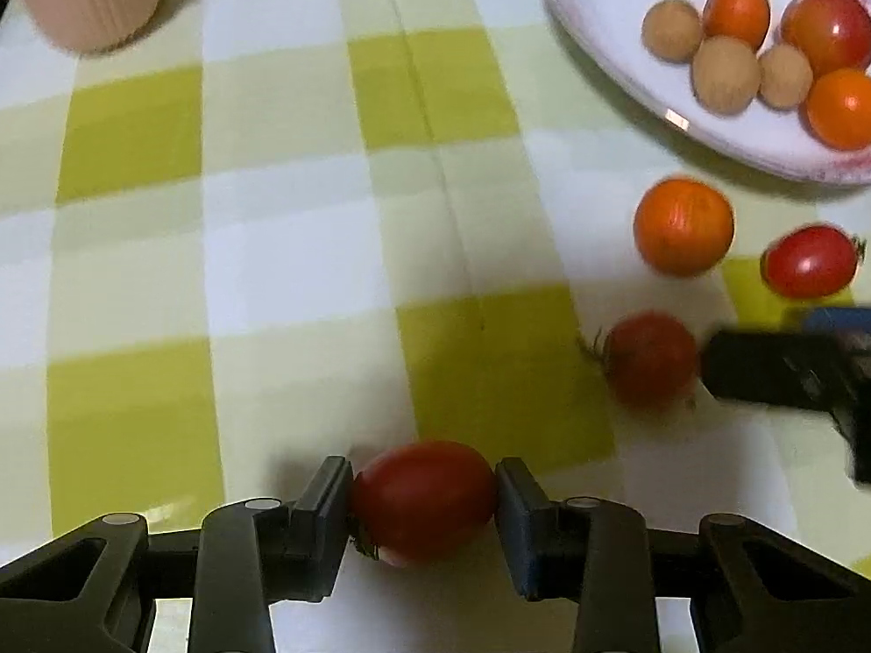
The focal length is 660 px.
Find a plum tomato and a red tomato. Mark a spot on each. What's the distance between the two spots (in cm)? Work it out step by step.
Plum tomato: at (646, 358), depth ~ 17.3 cm
Red tomato: at (421, 497), depth ~ 13.9 cm
Gap in the image plane ~ 6.7 cm
Depth gap = 17.3 - 13.9 = 3.4 cm
Total distance = sqrt(gap in the image plane**2 + depth gap**2) = sqrt(6.7**2 + 3.4**2) = 7.5 cm
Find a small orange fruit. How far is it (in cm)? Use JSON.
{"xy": [684, 223], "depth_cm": 18.7}
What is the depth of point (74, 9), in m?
0.198
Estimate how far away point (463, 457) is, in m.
0.146
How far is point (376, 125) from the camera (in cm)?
21.9
